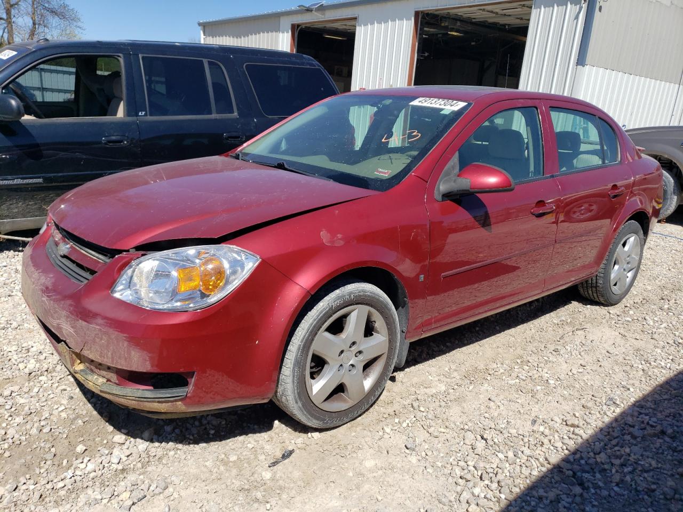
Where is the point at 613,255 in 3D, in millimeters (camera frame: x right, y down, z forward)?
(2218, -7, 4441)

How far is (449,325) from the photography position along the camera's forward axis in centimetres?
325

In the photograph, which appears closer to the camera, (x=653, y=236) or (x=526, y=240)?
(x=526, y=240)

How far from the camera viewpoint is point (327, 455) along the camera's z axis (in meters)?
2.63

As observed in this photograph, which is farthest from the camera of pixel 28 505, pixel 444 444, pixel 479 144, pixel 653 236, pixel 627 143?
pixel 653 236

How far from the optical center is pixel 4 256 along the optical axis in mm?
4934

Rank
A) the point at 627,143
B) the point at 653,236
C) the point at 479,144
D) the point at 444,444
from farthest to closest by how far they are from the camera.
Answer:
1. the point at 653,236
2. the point at 627,143
3. the point at 479,144
4. the point at 444,444

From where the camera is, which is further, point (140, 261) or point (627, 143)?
point (627, 143)

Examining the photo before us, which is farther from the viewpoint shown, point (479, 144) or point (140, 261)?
point (479, 144)

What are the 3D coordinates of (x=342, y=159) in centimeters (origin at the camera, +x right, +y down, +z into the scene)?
(0, -57, 323)

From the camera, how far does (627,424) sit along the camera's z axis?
3021 millimetres

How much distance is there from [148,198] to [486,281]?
6.51 feet

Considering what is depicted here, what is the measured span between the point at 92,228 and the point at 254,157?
1.31 m

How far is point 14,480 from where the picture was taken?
235cm

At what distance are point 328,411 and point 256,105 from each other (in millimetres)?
3987

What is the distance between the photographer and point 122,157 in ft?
16.7

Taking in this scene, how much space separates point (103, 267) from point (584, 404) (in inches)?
107

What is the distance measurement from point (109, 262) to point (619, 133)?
409cm

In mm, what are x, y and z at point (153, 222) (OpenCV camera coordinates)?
(-832, -150, 2414)

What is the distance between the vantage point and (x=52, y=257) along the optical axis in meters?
2.76

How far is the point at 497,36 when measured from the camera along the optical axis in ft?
57.1

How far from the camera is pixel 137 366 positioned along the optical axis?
7.27ft

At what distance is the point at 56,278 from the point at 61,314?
255 mm
